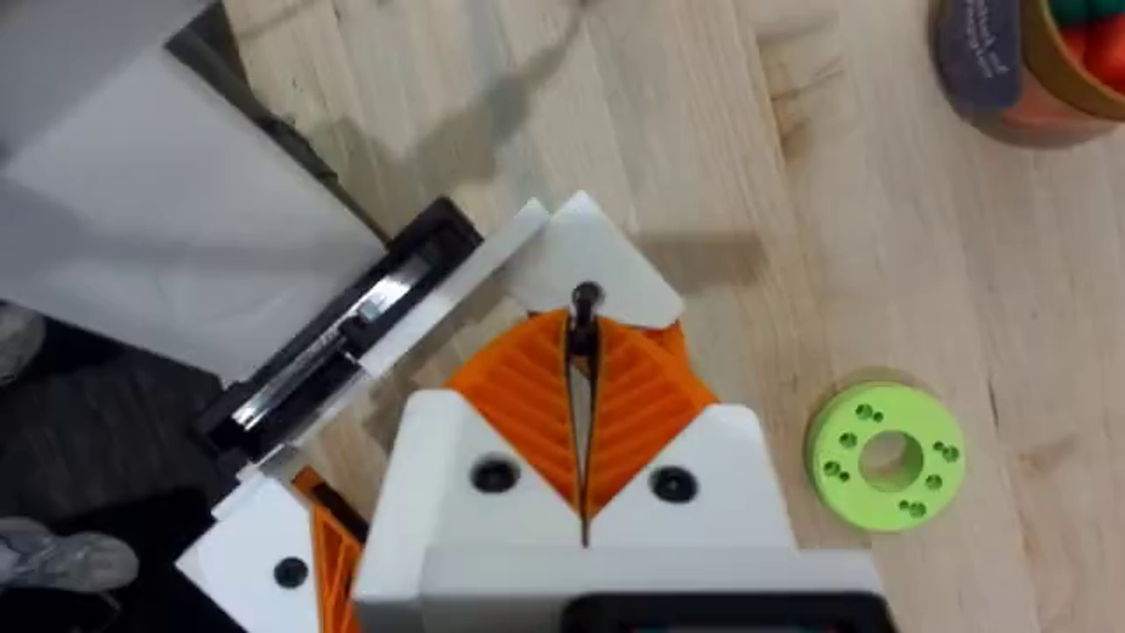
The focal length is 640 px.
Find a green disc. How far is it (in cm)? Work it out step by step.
Position in the image: (885, 498)
Edges: (807, 457), (964, 457)
Size in the image = 964 - 807 = 157 px
Actual size ≈ 9.1 cm
Depth = focal length × actual size / size in the image = 640 × 9.1 / 157 = 37.1 cm
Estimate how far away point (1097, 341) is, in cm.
39.1
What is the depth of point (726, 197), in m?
0.38
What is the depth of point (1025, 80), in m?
0.31
